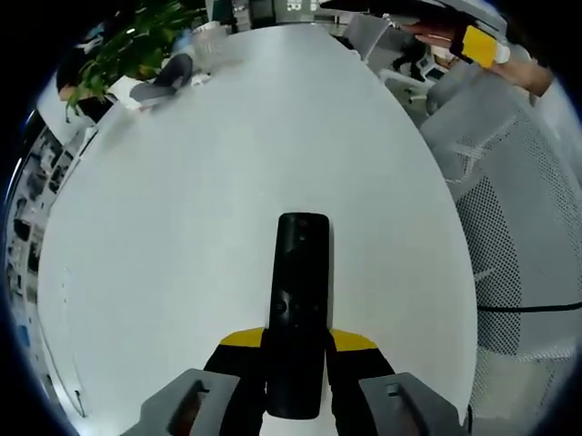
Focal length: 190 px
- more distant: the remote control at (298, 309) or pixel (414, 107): Pixel (414, 107).
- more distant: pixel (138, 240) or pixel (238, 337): Pixel (138, 240).
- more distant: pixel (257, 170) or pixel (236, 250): Pixel (257, 170).
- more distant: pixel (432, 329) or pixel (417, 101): Pixel (417, 101).
